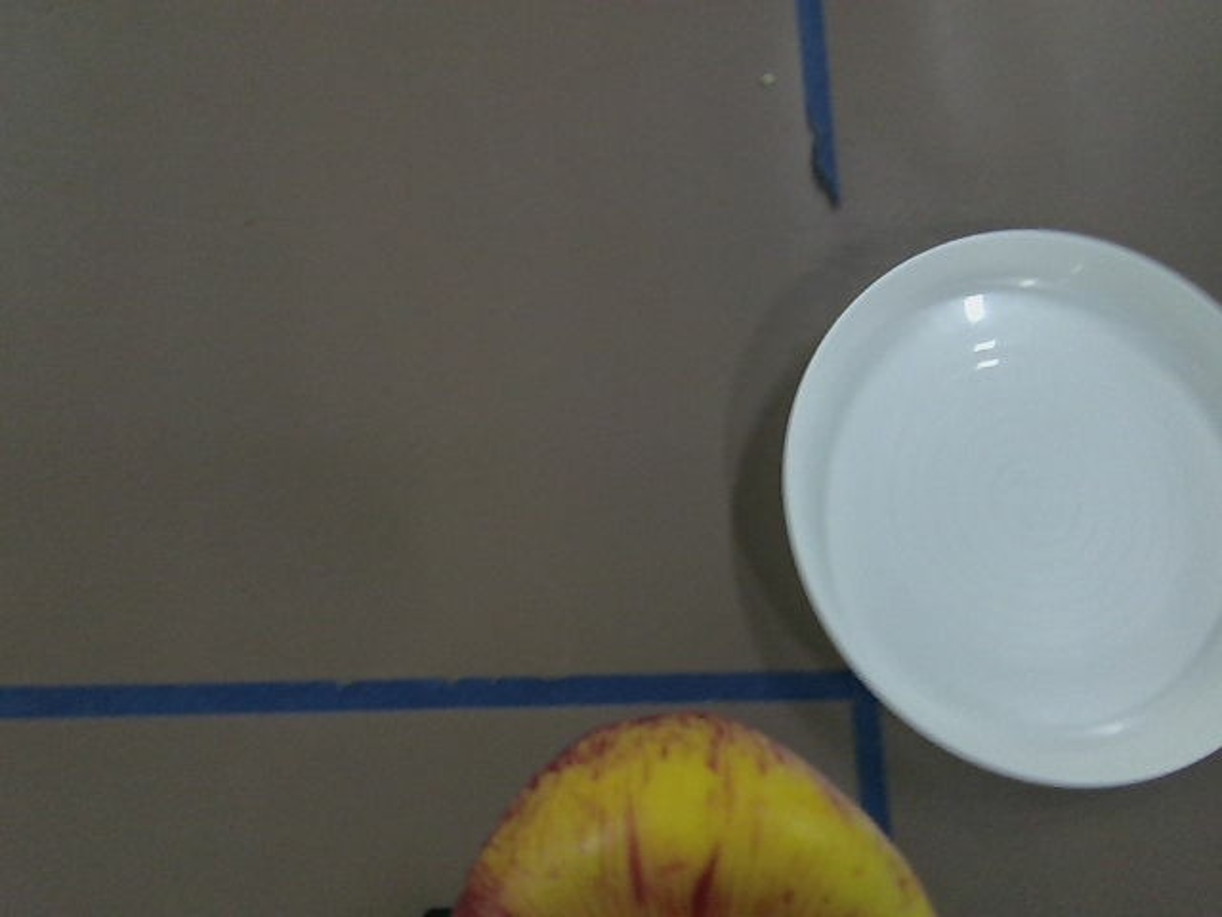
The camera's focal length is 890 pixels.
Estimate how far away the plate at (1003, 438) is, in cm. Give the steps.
Real size ≈ 17.7 cm
Edges: (1002, 232), (1002, 772)
Apparent size = 772 − 232 = 540 px
Depth = focal length × real size ÷ apparent size = 890 × 17.7 ÷ 540 = 29.2 cm
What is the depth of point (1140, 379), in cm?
31.3
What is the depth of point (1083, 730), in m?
0.290
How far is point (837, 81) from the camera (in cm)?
32.7
